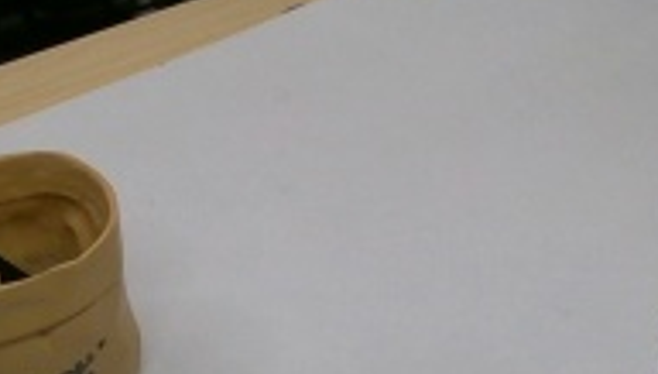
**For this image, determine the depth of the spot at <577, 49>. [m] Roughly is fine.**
0.49 meters

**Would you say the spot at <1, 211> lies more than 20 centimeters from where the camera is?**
yep

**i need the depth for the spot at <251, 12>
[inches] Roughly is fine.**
22 inches

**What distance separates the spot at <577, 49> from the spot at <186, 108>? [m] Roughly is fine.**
0.25 meters

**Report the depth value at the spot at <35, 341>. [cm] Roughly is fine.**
21 centimeters

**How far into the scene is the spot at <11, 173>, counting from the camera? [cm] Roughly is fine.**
25 centimeters

